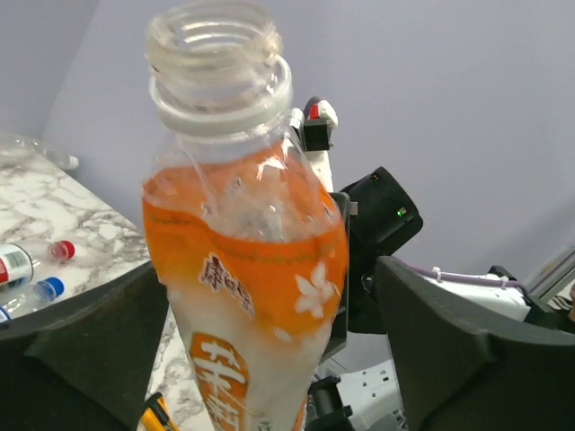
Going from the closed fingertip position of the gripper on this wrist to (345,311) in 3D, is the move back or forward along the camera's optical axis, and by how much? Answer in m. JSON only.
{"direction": "forward", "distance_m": 0.081}

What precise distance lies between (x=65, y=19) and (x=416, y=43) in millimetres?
657

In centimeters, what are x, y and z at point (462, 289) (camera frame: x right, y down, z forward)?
(19.3, 7.8, 39.2)

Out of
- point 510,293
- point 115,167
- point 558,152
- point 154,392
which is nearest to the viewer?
point 510,293

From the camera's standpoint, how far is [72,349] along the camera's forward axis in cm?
8.0

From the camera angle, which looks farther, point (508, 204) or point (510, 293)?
point (508, 204)

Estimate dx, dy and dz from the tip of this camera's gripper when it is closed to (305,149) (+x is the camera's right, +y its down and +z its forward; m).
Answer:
(0.017, -0.067, 0.092)

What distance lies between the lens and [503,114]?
618mm

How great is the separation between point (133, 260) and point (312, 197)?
67.0 cm

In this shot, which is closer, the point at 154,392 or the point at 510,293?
the point at 510,293

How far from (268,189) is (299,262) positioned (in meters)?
0.020

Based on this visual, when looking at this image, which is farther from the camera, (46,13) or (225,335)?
(46,13)

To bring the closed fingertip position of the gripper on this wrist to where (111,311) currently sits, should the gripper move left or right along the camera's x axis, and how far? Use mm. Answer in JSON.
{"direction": "left", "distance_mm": 43}

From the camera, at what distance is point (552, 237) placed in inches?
26.00

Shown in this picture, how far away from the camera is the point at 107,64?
735 mm

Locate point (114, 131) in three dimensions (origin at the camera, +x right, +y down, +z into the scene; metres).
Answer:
(-0.389, -0.196, 0.773)

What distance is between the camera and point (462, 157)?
651 millimetres

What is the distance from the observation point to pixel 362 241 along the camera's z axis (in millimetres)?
308

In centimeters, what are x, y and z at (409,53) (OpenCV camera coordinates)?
(21.1, -29.6, 62.0)

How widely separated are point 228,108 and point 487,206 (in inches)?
27.59

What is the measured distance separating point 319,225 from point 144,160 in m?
0.774

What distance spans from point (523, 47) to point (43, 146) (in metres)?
0.973

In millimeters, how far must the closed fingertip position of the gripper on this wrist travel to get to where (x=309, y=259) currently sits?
58

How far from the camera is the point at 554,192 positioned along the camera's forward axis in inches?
25.11

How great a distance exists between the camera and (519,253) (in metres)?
0.679

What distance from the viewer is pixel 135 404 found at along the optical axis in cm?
11.3

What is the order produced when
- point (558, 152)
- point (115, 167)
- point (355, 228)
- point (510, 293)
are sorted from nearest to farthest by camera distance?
point (355, 228)
point (510, 293)
point (558, 152)
point (115, 167)
